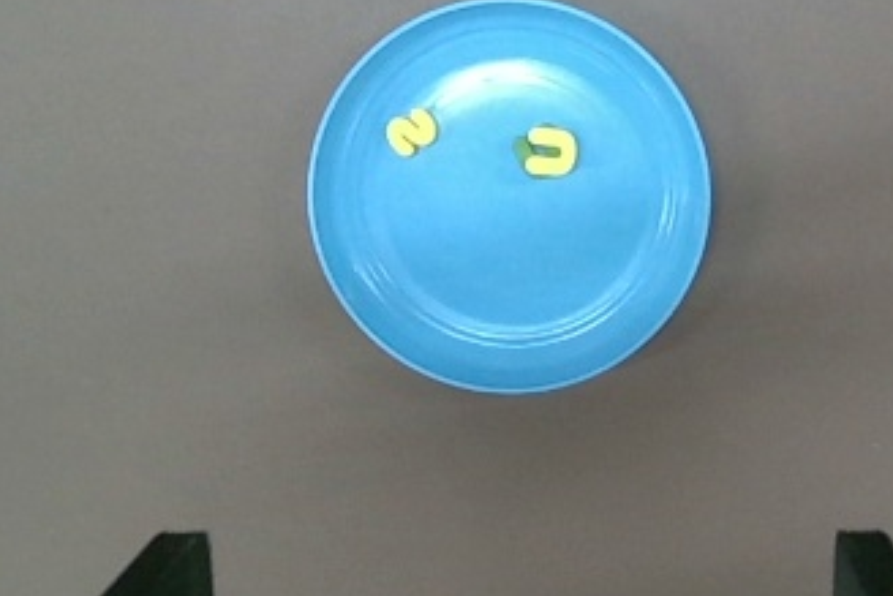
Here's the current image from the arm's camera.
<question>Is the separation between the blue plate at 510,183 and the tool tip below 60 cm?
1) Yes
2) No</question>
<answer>1</answer>
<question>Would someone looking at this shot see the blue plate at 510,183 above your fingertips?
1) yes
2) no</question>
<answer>1</answer>
